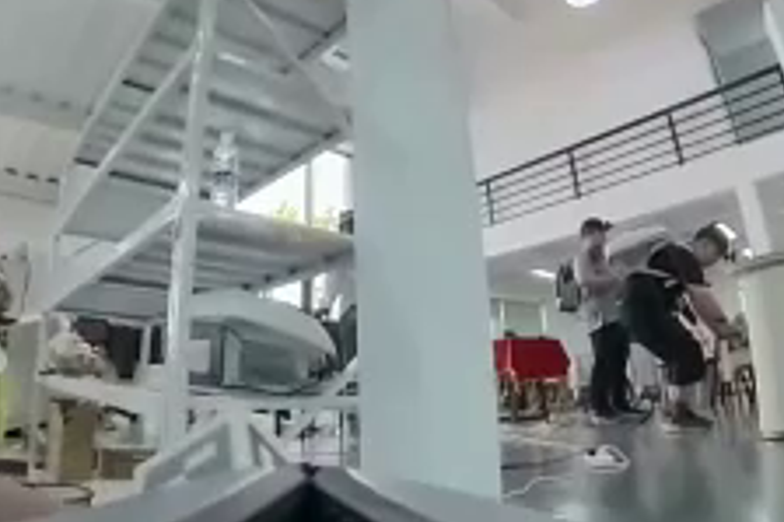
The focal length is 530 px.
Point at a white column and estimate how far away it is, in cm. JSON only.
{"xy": [418, 208], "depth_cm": 122.1}
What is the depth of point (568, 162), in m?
7.256
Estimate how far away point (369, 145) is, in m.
1.357
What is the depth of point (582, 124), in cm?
708.9
